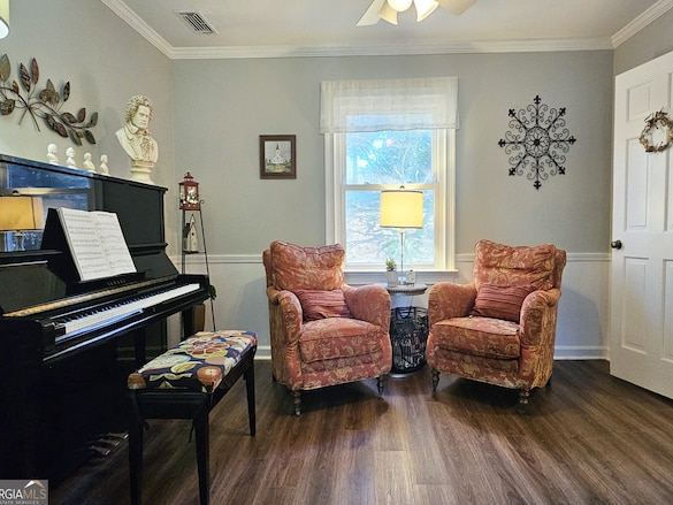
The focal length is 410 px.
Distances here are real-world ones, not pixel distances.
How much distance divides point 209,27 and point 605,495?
3552 millimetres

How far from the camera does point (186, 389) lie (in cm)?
156

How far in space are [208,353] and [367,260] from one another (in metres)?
1.88

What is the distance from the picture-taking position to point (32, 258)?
1546mm

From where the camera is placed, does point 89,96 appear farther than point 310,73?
No

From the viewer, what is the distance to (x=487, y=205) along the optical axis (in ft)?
10.9

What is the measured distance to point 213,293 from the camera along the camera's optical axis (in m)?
2.68

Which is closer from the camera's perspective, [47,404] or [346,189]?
[47,404]

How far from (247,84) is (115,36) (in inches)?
39.1

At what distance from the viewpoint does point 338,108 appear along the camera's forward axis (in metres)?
3.29

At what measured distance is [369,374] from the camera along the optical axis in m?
2.51

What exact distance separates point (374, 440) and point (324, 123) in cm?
236

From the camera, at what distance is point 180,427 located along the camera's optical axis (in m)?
2.26

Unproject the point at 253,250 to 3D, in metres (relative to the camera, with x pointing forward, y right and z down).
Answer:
(3.45, -0.70, -0.02)

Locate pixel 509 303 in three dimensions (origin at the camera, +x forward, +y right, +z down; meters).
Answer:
(2.68, 1.14, 0.33)

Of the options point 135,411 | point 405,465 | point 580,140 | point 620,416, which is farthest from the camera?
point 580,140

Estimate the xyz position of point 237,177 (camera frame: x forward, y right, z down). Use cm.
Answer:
(342, -83, -63)

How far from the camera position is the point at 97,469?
1.85 meters

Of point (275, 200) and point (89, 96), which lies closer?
point (89, 96)

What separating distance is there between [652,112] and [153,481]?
11.4 ft

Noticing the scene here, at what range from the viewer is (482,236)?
11.0ft

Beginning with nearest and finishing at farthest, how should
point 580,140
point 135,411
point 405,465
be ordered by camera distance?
point 135,411
point 405,465
point 580,140

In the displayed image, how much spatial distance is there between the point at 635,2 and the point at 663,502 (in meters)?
2.93
